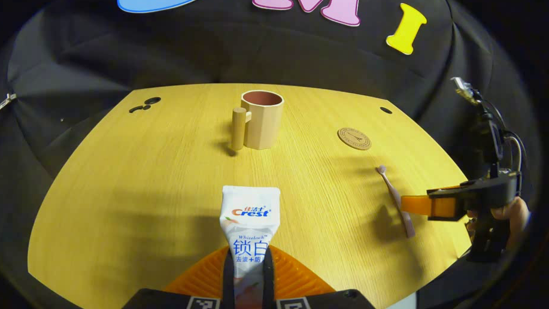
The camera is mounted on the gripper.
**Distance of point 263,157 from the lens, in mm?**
350 millimeters.

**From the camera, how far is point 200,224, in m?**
Approximately 0.224 meters.

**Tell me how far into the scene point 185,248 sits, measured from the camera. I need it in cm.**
Estimated at 19.2 centimeters.

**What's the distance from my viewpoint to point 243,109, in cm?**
Roughly 28.6 centimeters.

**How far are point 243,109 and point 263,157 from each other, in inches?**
My estimate is 4.3 inches.

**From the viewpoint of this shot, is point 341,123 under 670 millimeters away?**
Yes

